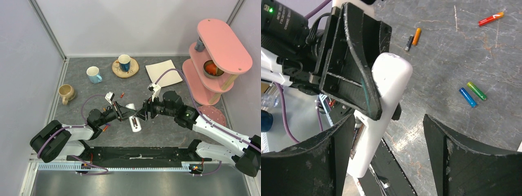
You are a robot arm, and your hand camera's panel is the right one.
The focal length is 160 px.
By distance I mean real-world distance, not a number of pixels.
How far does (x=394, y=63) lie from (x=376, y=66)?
1.9 centimetres

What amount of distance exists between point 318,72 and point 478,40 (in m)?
0.31

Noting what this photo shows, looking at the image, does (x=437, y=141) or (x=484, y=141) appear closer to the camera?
(x=437, y=141)

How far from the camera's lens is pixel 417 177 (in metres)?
0.33

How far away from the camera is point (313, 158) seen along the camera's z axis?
0.07 metres

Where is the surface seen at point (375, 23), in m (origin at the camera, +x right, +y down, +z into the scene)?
(-0.020, -0.093, 0.198)

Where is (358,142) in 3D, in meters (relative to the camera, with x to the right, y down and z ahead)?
(-0.035, 0.048, 0.170)

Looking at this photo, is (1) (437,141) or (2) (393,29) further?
(2) (393,29)

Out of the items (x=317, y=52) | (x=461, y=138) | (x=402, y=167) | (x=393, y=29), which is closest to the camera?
(x=461, y=138)

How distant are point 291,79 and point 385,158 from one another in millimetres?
280

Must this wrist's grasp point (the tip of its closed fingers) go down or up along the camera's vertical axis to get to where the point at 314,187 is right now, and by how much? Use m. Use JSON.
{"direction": "down", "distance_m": 0.022}

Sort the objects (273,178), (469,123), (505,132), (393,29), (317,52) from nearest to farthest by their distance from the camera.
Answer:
(273,178), (317,52), (505,132), (469,123), (393,29)

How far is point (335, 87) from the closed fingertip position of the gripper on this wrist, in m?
0.08

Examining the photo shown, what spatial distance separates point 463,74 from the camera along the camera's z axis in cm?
32.4

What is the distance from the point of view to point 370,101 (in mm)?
145

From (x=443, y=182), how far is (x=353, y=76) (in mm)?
125

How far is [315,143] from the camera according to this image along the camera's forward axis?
83 mm

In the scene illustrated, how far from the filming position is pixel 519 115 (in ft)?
0.86

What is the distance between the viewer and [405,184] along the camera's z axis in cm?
33.6

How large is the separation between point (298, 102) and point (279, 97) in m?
0.16

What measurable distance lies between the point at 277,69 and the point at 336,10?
18.1 cm

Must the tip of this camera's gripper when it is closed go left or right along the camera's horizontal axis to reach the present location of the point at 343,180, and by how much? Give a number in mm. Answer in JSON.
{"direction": "left", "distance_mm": 31}

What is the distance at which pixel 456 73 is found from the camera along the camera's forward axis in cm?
33.2

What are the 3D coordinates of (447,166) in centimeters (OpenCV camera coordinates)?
(3.2, 3.8, 8.8)

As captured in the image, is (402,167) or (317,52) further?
(402,167)

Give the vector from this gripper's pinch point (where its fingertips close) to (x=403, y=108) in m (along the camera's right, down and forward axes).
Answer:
(0.031, 0.007, 0.229)

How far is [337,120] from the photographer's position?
47.4cm
